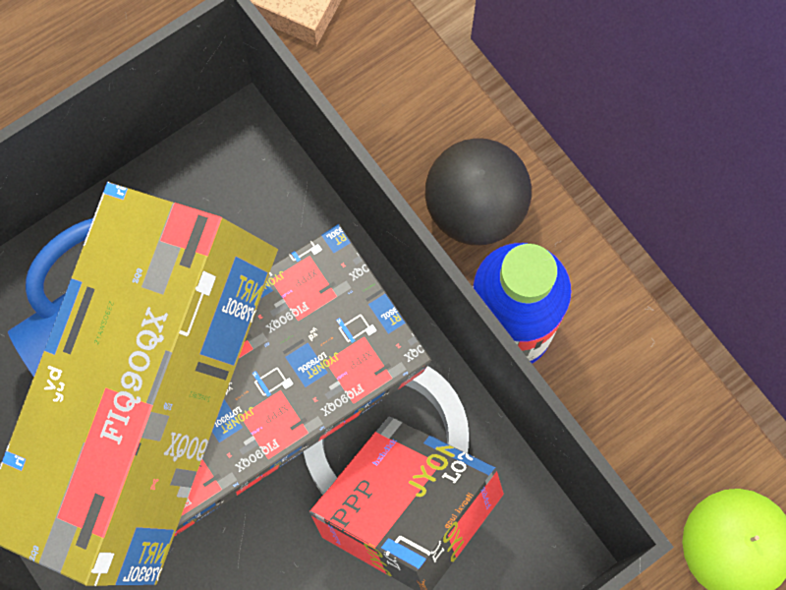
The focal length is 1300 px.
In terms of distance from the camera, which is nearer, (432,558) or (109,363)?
(109,363)

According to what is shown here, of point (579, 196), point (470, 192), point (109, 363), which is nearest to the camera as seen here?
point (109, 363)

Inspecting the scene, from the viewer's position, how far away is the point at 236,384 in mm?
708

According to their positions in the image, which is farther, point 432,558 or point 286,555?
point 286,555

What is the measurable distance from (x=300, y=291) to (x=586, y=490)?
0.644 feet

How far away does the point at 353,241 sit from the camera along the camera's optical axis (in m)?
0.836

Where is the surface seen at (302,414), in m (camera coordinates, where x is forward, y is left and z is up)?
(0.708, 0.049, -0.065)

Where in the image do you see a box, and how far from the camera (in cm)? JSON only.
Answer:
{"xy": [408, 503], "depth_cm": 72.2}

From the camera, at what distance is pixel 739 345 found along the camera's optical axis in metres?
1.721

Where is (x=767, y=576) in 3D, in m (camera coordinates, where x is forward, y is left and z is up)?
(0.732, -0.211, -0.158)

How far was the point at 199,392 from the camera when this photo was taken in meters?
0.665

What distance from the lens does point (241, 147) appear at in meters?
0.853

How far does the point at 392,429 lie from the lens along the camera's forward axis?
0.759 meters

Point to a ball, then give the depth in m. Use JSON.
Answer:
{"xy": [477, 192], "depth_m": 0.780}

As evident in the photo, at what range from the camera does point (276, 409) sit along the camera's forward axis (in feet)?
2.321

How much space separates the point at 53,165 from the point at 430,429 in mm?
280

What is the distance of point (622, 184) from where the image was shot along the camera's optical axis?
1.731 m

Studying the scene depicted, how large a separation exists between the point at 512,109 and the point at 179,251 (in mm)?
1278

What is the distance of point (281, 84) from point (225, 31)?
46mm
